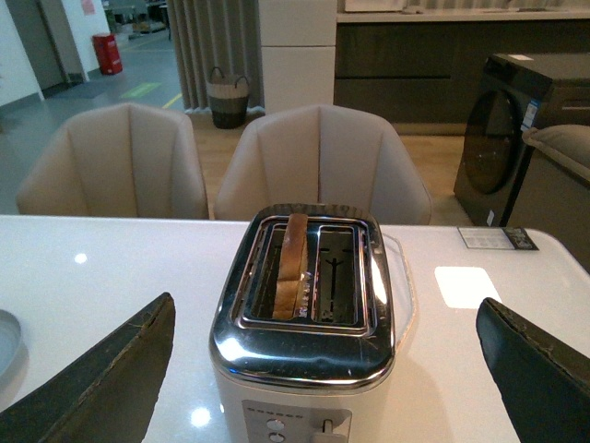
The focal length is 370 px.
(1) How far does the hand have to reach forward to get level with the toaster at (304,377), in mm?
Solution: Something like 102 millimetres.
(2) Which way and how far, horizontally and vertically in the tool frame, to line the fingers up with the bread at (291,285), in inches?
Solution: The alignment correction needed for the bread at (291,285) in the tool frame is 0.5 inches to the left and 5.5 inches down.
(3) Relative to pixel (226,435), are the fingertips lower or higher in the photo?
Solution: In the photo, the fingertips appear higher than pixel (226,435).
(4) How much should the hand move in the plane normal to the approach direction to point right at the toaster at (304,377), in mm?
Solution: Shift 1 millimetre to the left and 162 millimetres down.
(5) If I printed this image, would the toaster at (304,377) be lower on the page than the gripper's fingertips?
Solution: Yes.
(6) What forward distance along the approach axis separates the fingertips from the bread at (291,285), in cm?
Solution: Around 17.9 centimetres to go.
